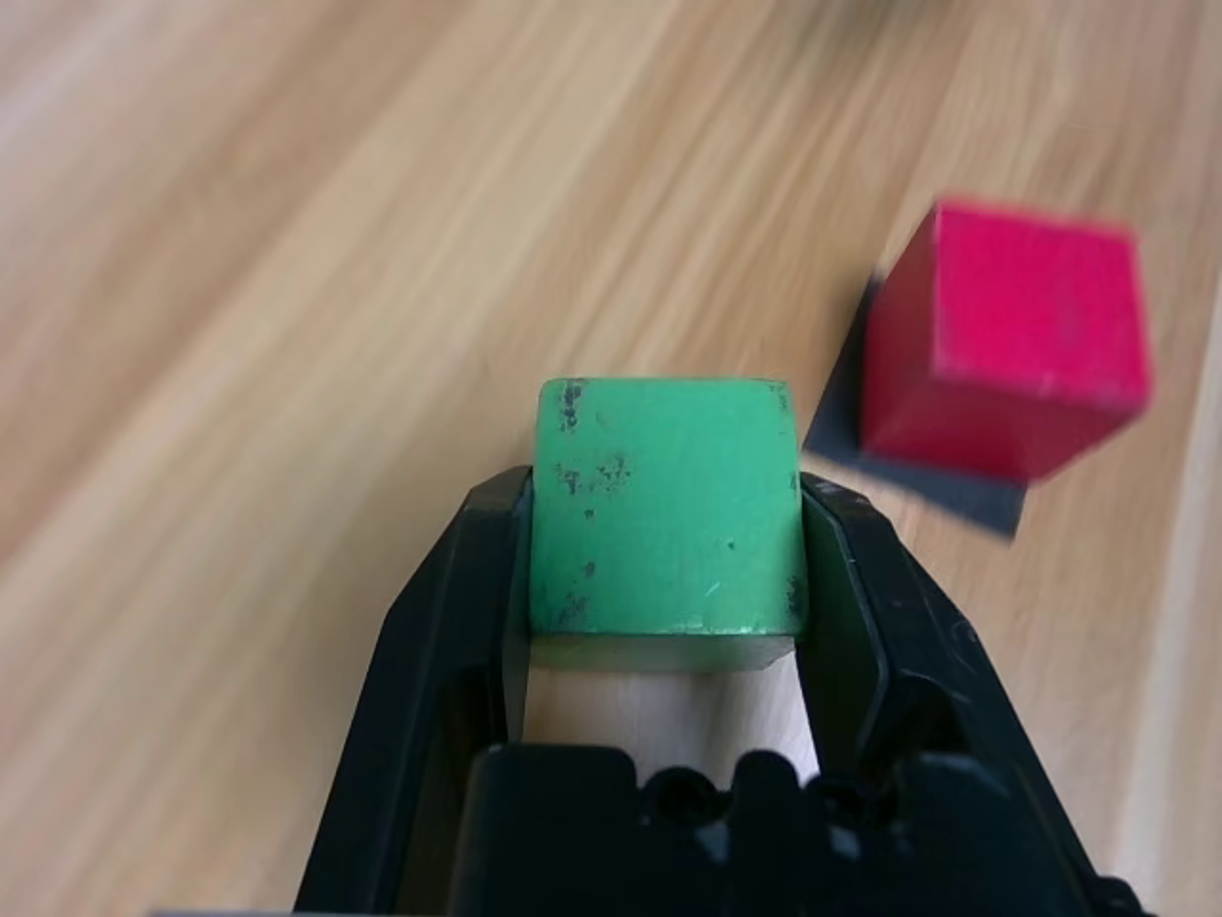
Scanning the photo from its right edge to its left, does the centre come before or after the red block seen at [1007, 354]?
after
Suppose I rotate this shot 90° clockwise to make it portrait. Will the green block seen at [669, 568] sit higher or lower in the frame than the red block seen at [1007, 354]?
higher
